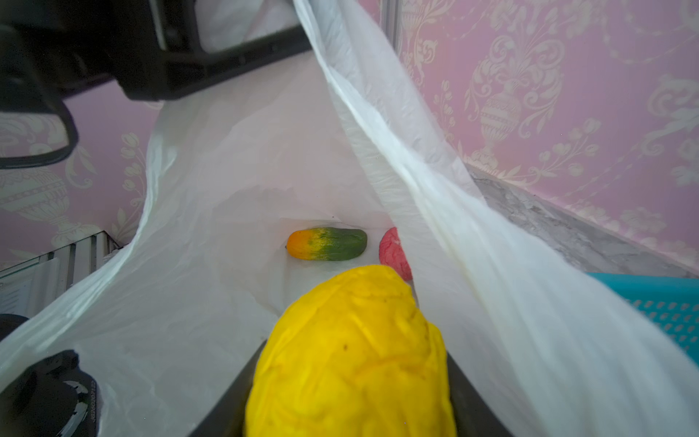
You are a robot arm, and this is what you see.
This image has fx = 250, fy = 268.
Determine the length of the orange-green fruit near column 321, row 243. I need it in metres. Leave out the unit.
0.124

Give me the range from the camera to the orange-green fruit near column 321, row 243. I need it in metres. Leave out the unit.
0.368

